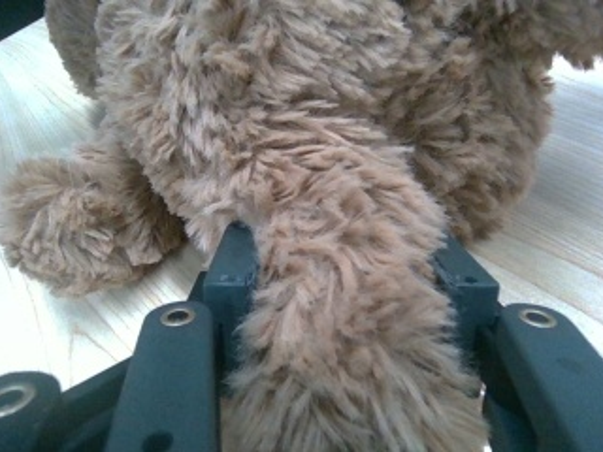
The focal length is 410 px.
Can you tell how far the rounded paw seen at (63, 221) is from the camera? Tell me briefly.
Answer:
About 0.123 m.
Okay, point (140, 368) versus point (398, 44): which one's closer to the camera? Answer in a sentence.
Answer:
Pretty sure it's point (140, 368).
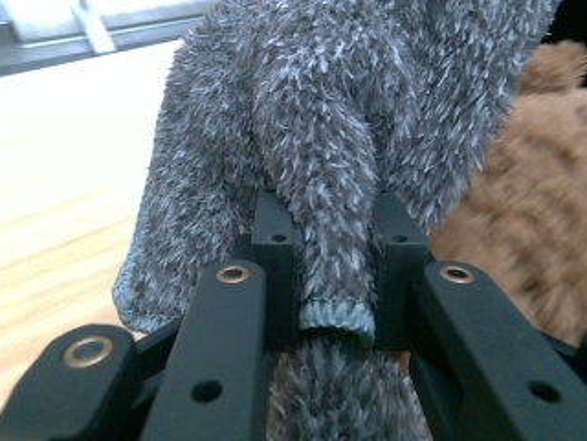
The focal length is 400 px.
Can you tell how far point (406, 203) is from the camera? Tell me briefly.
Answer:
About 0.107 m.
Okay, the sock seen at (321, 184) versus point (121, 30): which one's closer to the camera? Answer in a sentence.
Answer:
Pretty sure it's the sock seen at (321, 184).
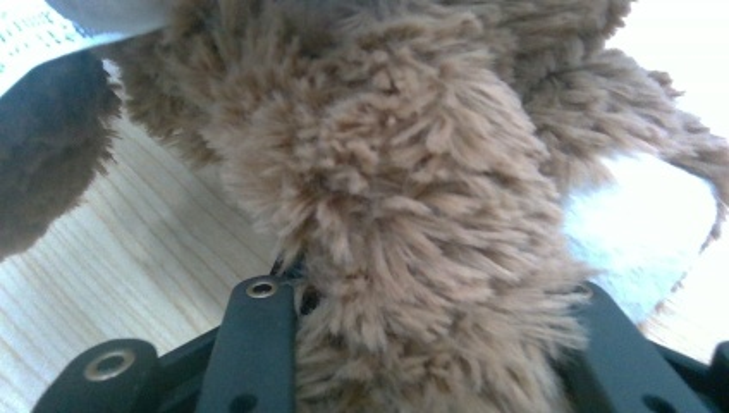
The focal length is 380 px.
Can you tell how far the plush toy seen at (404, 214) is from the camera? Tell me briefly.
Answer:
About 0.068 m.
